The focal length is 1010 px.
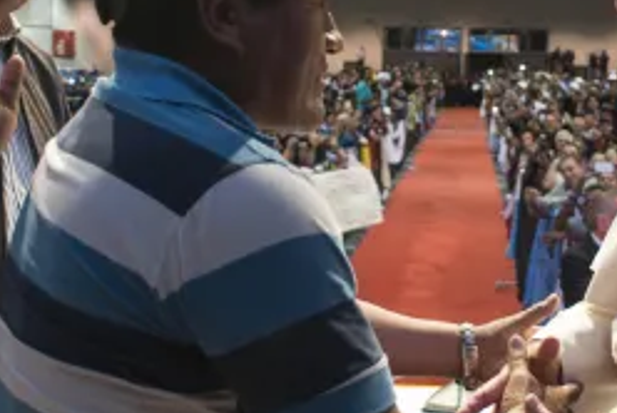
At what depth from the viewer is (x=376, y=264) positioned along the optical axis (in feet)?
35.0

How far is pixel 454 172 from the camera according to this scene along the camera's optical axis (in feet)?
58.1

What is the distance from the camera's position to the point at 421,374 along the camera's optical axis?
223 centimetres

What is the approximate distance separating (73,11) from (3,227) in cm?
3253

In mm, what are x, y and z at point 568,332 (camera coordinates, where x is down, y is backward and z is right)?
(248, -1952, 512)

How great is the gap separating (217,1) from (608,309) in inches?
41.8

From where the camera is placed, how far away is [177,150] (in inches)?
44.9

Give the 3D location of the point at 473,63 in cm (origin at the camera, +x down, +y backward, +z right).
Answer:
(-562, -3888, 649)

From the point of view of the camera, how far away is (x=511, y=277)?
10.2 m

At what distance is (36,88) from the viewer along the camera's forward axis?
7.75 ft

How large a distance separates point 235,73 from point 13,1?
4.05 ft

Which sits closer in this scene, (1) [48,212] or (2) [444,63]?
(1) [48,212]

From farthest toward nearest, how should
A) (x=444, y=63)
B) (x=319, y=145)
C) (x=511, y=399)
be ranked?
(x=444, y=63) → (x=319, y=145) → (x=511, y=399)

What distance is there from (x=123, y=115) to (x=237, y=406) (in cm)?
37

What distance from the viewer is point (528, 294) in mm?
7800

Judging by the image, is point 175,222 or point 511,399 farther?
point 511,399

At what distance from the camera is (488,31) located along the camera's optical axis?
38.5 m

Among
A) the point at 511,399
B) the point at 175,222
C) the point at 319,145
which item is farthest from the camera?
the point at 319,145

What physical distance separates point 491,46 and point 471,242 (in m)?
27.9

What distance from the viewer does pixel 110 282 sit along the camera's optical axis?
1163mm

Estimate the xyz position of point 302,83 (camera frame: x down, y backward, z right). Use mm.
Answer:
(-158, -1298, -6)

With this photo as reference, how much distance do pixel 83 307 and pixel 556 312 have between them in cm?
142

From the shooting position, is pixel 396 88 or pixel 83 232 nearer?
pixel 83 232
